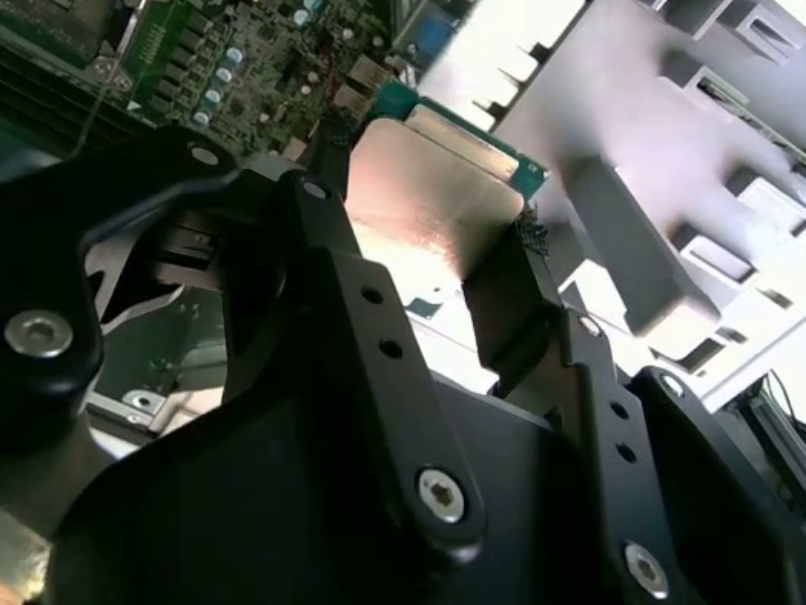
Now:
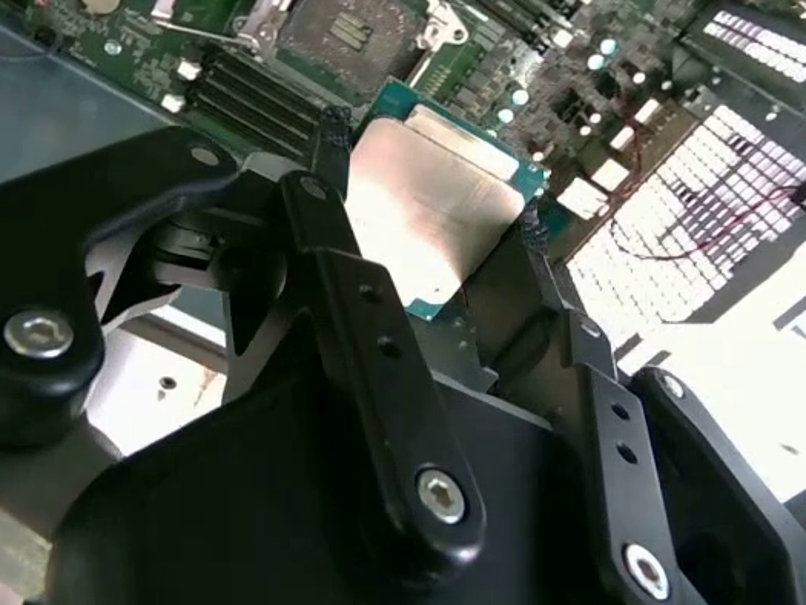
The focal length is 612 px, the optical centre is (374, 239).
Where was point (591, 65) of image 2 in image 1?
[298, 20]
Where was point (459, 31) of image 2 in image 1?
out of view
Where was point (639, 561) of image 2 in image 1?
on the gripper
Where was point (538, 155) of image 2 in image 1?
[272, 117]
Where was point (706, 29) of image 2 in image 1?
out of view
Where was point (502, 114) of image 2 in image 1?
[220, 73]
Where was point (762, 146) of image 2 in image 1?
hidden
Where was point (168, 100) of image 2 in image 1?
out of view
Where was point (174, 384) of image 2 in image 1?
out of view
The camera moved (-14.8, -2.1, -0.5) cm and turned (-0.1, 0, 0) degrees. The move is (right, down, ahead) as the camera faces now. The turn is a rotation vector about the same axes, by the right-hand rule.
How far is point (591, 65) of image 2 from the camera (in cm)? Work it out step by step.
Same point in image 1: (298, 20)
Lens distortion: small
With the camera's turn undone = (298, 20) rotated by (0.1, 0, 0) degrees = (298, 19)
Disparity in x = 298 - 591 = -293 px
Pixels from centre = 298 - 374 = -76 px
Depth = (focal length * move right - pixels from centre * move ahead) / disparity = (612 * (-14.8) - (-76) * (-0.5)) / (-293) = (-9057.6 - 38) / (-293) = -9095.6 / (-293) = 31.0 cm
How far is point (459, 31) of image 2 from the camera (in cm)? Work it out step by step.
Same point in image 1: out of view, so can't triangulate
Depth by eye ~ 30.8 cm
